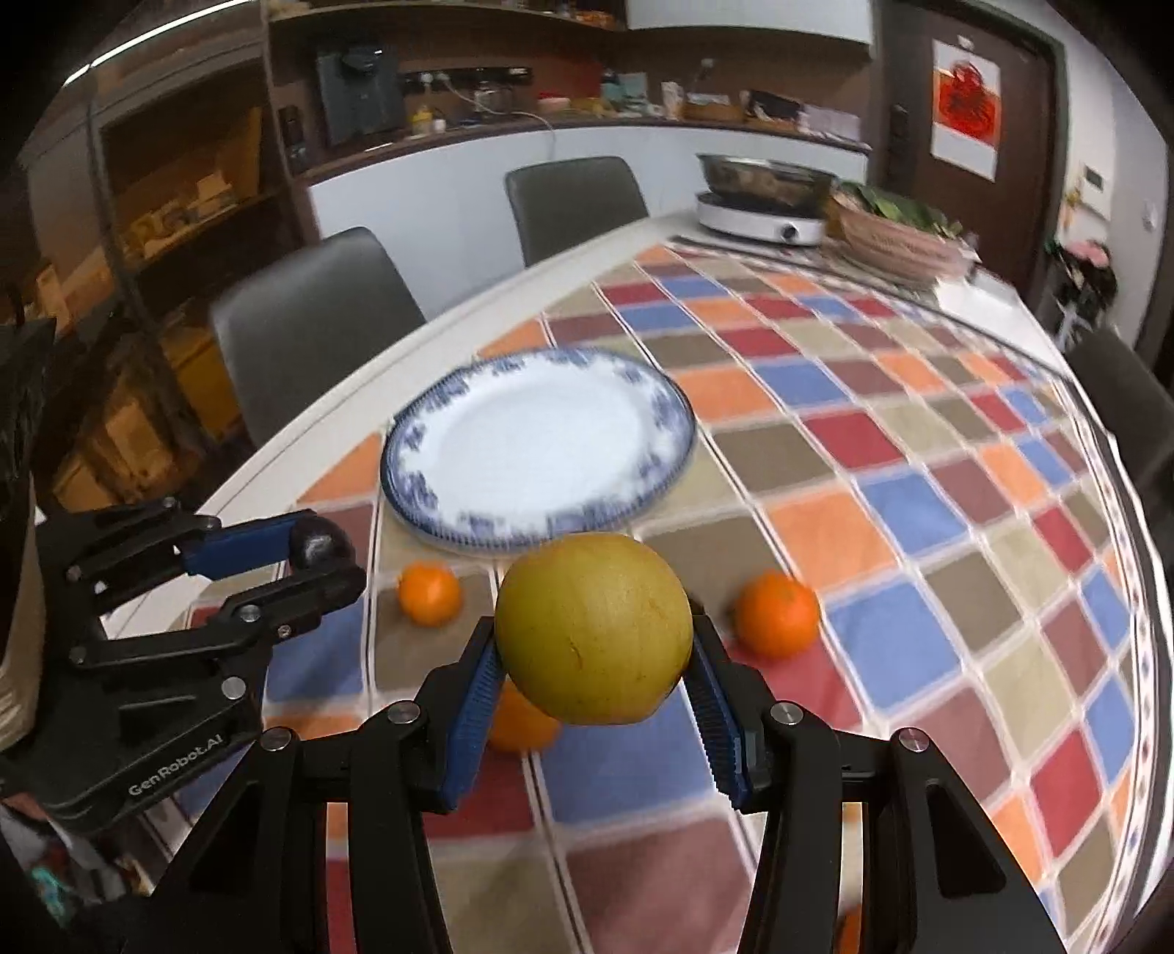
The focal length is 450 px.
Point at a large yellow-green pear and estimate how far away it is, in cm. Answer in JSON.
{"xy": [593, 628], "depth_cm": 8.9}
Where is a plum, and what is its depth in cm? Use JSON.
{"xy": [320, 547], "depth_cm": 14.3}
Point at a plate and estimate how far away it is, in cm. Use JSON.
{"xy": [540, 448], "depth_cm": 30.2}
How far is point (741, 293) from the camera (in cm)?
48.0
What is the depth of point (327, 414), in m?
0.371
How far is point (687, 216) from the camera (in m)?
0.789
